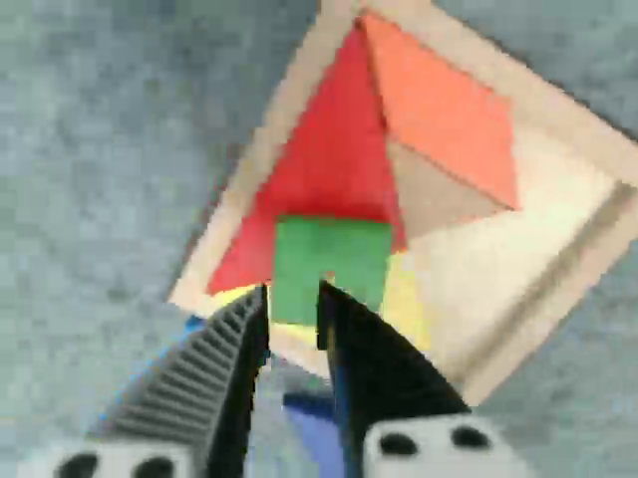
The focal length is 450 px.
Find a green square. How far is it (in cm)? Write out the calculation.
Position in the image: (333, 256)
Opposite edges: (273, 268), (384, 276)
Apparent size = √((384 − 273)² + (276 − 268)²) = 111 px
Real size ≈ 3.5 cm
Distance = focal length × real size / apparent size = 450 × 3.5 / 111 = 14.2 cm
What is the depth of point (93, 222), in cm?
15.4
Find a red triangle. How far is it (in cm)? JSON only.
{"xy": [335, 165], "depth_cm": 13.9}
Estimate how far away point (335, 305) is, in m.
0.119
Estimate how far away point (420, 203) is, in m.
0.147
